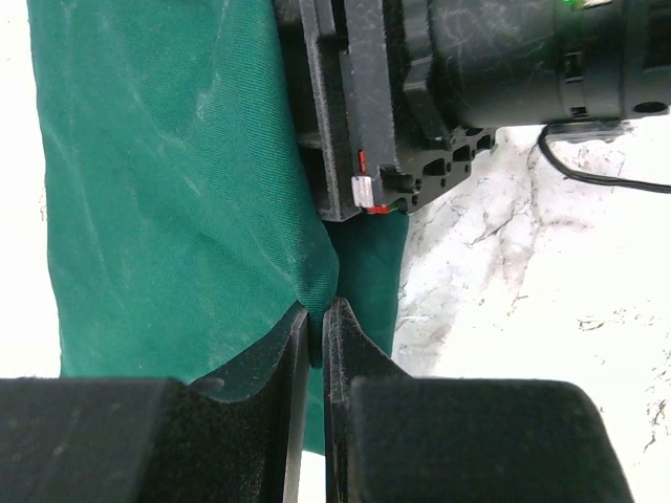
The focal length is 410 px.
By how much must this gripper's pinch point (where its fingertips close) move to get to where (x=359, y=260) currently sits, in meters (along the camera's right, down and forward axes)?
(0.016, -0.017, 0.028)

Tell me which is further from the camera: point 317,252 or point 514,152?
point 514,152

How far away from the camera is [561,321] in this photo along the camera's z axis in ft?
0.712

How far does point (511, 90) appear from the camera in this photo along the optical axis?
0.309ft

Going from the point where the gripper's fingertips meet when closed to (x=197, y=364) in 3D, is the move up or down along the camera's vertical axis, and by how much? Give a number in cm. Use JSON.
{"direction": "down", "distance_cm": 3.4}

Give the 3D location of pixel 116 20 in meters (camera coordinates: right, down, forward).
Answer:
(-0.100, -0.107, 0.183)

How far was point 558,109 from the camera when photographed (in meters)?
0.094

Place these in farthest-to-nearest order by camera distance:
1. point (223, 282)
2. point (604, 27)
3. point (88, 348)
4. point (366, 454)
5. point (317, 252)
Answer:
1. point (88, 348)
2. point (223, 282)
3. point (317, 252)
4. point (604, 27)
5. point (366, 454)

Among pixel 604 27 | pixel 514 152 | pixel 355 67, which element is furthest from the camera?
pixel 514 152

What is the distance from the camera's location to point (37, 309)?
31.2cm

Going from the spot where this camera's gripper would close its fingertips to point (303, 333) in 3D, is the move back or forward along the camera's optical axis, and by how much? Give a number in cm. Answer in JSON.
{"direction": "back", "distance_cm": 4.3}

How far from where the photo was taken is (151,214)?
20.3 centimetres

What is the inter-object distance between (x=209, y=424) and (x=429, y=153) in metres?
0.098

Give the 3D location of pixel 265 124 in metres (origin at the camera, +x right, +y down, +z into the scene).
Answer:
(-0.025, -0.045, 0.140)

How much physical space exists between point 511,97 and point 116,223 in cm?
19.9

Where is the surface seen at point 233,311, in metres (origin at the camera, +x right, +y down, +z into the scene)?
(-0.048, 0.025, 0.188)

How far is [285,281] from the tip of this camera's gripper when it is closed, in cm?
1.8

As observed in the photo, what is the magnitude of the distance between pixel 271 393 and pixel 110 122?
192mm

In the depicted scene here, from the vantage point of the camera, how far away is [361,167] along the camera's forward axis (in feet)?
0.402

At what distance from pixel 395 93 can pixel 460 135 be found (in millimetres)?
31

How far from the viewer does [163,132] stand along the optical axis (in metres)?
0.187

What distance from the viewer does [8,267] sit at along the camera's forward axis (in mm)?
315

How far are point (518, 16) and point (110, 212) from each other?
0.209 metres

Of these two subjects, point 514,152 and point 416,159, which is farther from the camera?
point 514,152

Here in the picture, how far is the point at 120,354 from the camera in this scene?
23.0 centimetres

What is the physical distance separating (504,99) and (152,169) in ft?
0.540

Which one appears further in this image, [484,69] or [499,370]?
[499,370]
